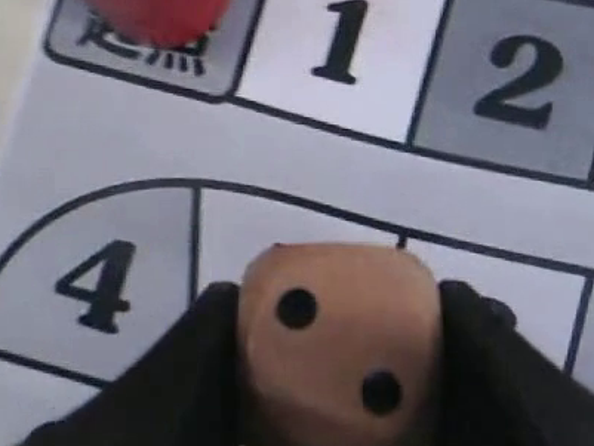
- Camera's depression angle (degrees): 85 deg
